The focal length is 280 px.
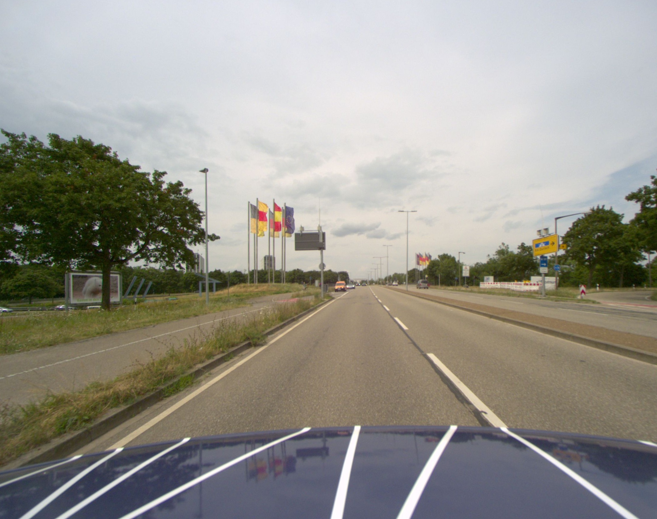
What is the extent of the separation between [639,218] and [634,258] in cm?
5100

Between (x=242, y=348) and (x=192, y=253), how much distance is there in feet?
69.7

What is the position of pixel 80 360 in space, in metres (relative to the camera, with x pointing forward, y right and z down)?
(6.34, -5.09, 2.12)

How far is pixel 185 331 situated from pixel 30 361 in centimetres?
353

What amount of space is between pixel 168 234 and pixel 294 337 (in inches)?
972

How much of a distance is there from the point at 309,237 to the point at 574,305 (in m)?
19.3

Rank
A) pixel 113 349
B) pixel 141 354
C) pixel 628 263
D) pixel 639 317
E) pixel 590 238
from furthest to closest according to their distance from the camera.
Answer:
pixel 628 263, pixel 590 238, pixel 639 317, pixel 113 349, pixel 141 354

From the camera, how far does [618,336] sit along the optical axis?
6065 mm

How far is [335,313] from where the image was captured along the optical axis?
14.7 m

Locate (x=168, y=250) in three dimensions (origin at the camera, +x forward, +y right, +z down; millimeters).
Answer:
(25956, -13361, -608)

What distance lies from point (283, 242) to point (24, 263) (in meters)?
47.9

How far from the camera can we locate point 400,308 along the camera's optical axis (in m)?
15.6

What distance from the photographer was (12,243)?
21729 millimetres

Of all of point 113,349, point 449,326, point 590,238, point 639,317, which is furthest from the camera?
point 590,238

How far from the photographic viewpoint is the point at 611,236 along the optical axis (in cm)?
4394

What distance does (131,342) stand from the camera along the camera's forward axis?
7917 millimetres

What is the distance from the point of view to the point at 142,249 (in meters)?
26.6

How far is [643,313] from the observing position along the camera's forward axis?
11.9 m

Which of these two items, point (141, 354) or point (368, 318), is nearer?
point (141, 354)

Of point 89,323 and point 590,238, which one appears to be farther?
point 590,238

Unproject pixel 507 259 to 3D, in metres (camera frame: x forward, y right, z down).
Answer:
(59.28, 39.90, -0.03)

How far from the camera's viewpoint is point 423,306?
1655 centimetres

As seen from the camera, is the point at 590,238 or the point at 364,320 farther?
the point at 590,238
